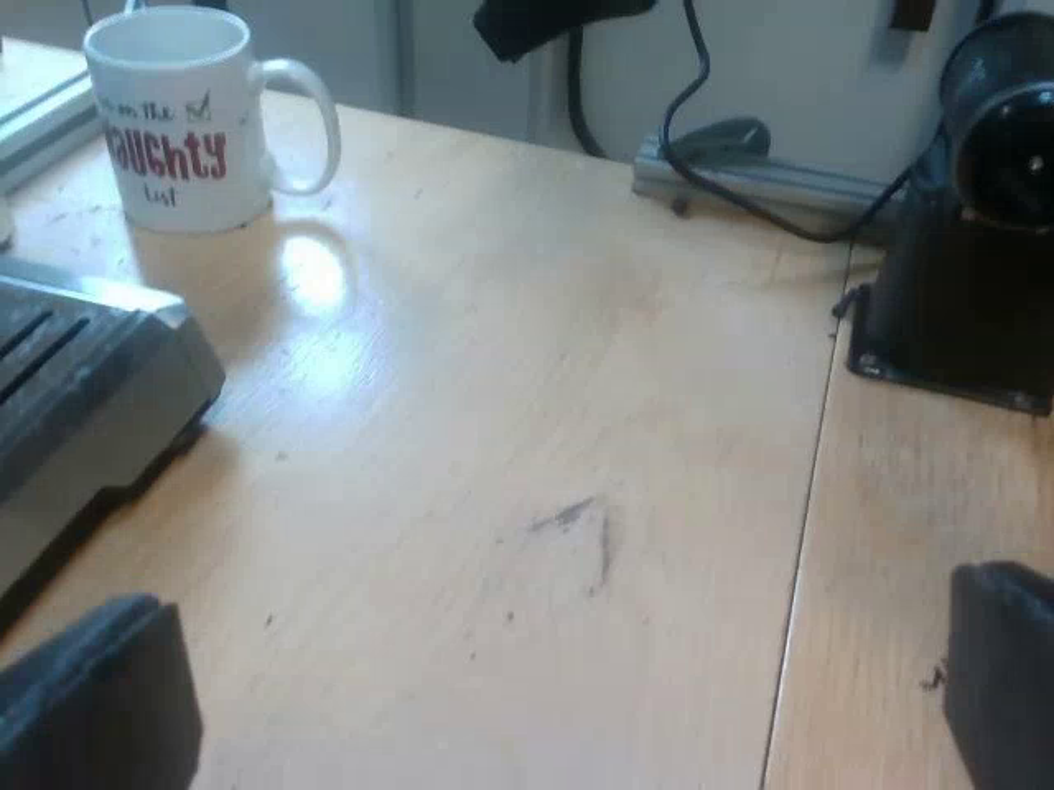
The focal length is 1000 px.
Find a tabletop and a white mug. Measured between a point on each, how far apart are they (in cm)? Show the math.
Tabletop: at (807, 494), depth: about 41.2 cm
White mug: at (178, 119), depth: about 50.2 cm
Difference in the image plane: about 34.2 cm
Depth difference = 50.2 - 41.2 = 9.0 cm
Total distance = sqrt(difference in the image plane^2 + depth difference^2) = sqrt(34.2^2 + 9.0^2) = 35.4 cm
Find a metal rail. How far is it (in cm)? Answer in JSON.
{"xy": [774, 178], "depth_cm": 58.8}
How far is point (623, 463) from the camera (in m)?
0.421
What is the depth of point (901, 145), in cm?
58.5
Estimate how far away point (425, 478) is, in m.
0.408
